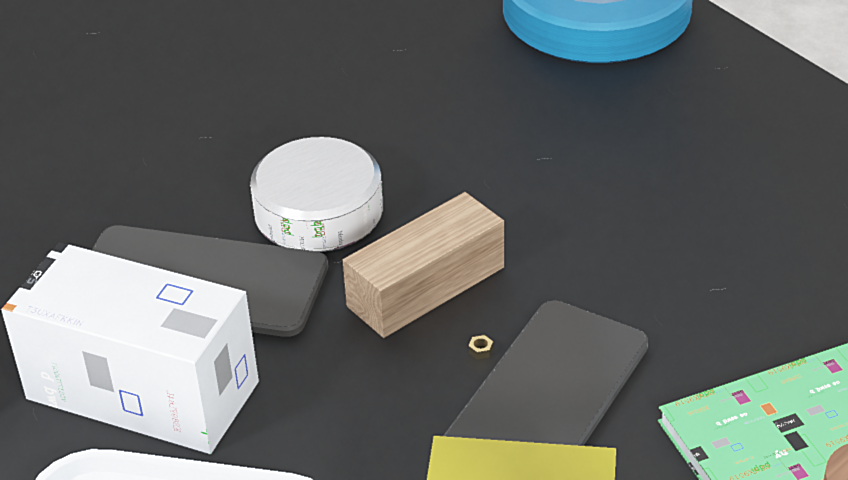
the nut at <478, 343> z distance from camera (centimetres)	100
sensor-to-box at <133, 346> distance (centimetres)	90
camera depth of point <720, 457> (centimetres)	91
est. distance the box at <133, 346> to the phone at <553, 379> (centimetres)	24
